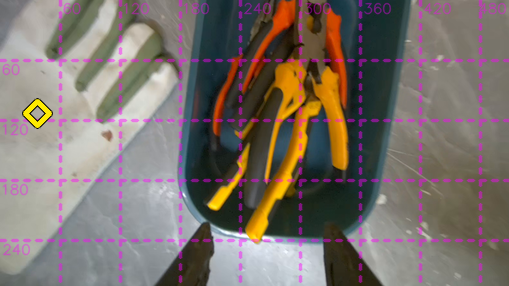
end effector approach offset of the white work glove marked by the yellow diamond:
0.115 metres
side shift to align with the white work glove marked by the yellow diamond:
left 0.210 metres
